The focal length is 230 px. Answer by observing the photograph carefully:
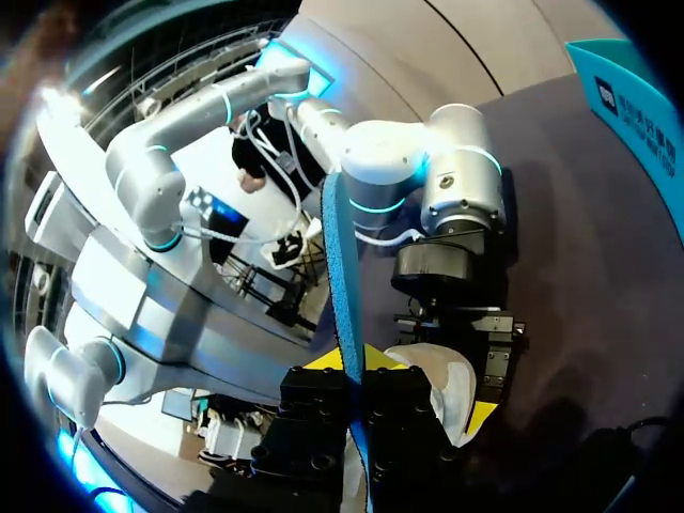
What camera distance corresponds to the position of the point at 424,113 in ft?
4.58

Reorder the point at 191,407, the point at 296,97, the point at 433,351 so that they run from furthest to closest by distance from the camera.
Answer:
the point at 191,407, the point at 296,97, the point at 433,351

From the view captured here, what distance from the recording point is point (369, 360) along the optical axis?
0.327ft

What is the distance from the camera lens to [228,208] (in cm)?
242.8

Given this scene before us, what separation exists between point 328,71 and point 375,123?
180.1cm

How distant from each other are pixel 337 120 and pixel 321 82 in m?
1.47

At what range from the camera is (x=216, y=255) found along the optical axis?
218.8cm

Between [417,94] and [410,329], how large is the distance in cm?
169.5

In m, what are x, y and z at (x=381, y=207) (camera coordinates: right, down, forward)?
(0.034, -0.078, 0.311)

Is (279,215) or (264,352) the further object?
(279,215)

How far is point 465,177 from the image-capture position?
19.1 cm

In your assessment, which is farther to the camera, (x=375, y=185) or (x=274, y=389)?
(x=274, y=389)

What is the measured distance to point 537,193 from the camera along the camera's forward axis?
0.23m

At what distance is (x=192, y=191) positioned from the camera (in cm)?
214.6

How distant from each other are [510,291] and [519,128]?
0.35 metres

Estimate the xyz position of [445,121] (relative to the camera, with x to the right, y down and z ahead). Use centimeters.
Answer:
(11.1, -17.7, 22.6)

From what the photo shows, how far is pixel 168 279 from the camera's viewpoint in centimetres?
42.1

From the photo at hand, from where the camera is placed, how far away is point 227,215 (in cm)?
242.2

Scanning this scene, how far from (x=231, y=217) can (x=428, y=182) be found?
2.81m

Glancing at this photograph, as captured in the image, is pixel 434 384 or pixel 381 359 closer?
pixel 381 359

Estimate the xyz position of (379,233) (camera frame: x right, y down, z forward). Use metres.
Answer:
(0.049, -0.063, 0.475)

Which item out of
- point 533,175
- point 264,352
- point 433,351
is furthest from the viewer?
point 264,352

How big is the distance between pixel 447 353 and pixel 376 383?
0.294 feet
